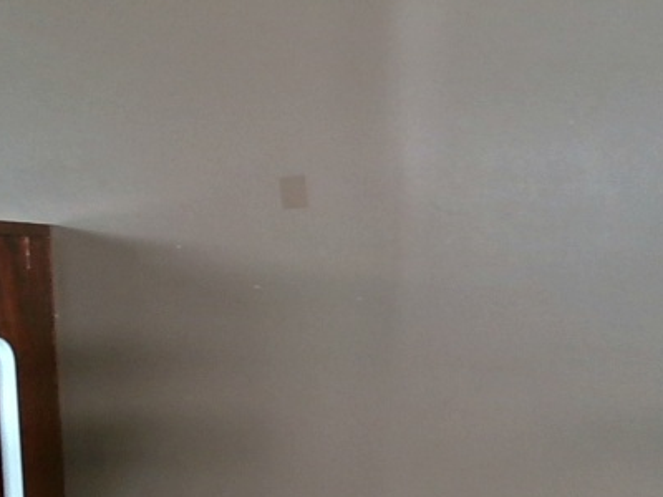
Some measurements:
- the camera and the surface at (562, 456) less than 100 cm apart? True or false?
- true
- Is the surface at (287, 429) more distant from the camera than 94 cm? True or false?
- false
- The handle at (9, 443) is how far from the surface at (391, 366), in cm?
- They're about 33.0 cm apart.
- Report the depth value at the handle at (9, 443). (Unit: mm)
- Its depth is about 437 mm.
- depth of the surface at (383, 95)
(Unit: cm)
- Roughly 59.5 cm.
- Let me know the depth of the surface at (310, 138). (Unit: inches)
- It's roughly 23.4 in from the lens.
